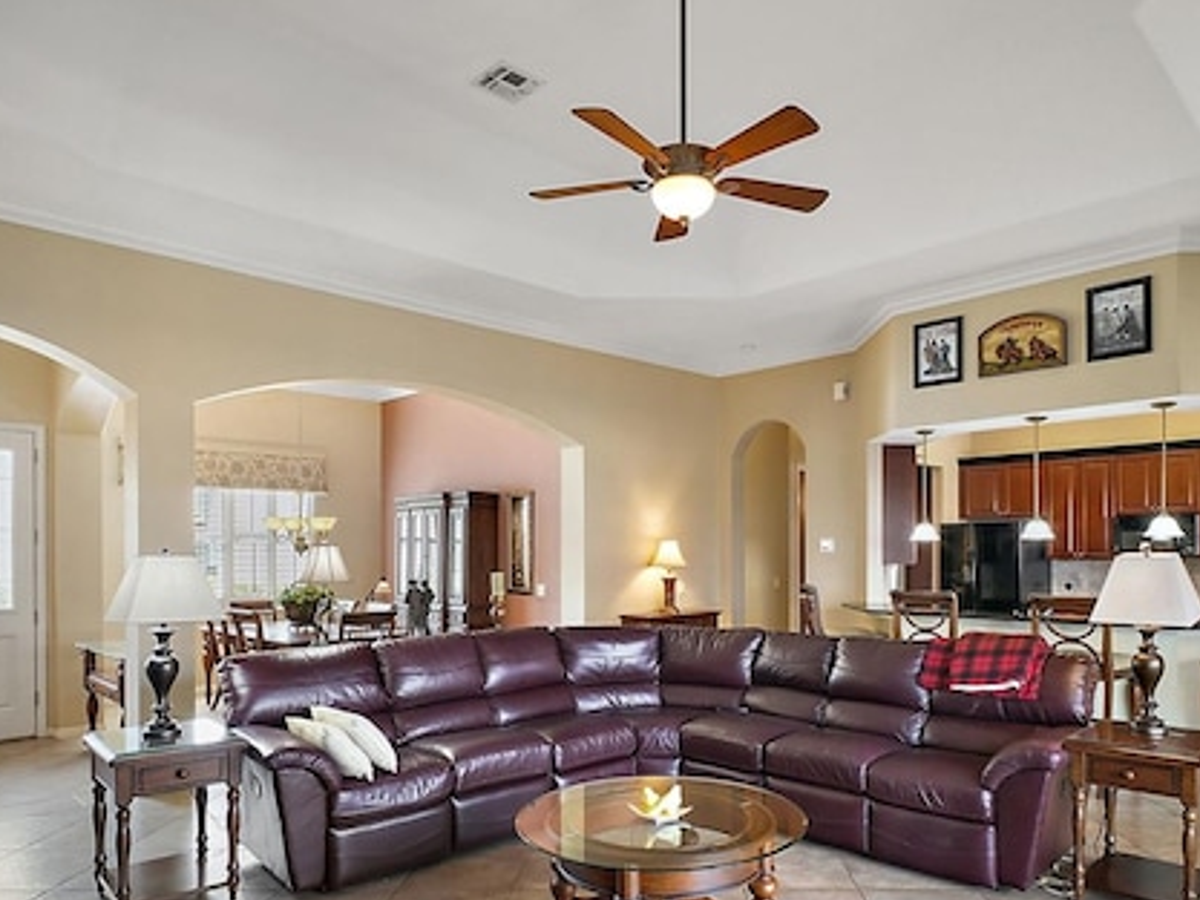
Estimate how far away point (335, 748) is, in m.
3.566
